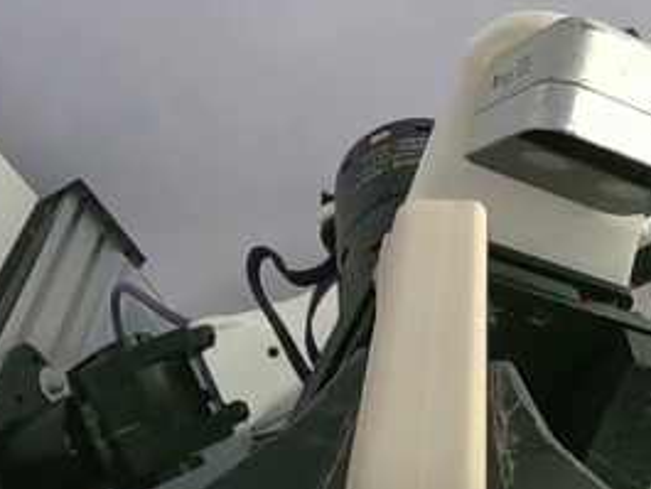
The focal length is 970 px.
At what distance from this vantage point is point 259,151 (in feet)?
2.801

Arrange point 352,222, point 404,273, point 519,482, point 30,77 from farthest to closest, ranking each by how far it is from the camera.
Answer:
1. point 30,77
2. point 352,222
3. point 404,273
4. point 519,482

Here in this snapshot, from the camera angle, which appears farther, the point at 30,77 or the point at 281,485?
the point at 30,77

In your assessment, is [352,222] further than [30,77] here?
No

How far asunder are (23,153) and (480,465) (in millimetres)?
787

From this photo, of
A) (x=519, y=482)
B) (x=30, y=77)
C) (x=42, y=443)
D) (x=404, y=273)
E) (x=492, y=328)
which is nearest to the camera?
(x=519, y=482)

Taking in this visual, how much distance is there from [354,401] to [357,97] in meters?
0.733

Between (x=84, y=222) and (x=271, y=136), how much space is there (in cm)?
17.0

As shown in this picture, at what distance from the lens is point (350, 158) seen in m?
0.317

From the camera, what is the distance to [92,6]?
2.541ft

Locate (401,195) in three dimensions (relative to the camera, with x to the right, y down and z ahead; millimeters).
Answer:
(22, -14, 271)

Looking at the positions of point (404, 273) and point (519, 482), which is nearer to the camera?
point (519, 482)

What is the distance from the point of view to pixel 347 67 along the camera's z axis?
822 mm

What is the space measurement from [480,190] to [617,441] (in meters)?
0.064

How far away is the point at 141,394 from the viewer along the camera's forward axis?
0.535m

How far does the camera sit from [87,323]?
2.516 feet

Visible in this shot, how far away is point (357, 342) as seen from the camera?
0.218 metres

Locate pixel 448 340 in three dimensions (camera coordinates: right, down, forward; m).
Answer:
(0.013, 0.010, 0.100)

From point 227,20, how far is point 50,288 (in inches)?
9.77

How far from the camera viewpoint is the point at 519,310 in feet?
0.681

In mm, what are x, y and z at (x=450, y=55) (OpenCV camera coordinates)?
(108, -162, 825)

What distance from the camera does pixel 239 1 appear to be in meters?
0.783
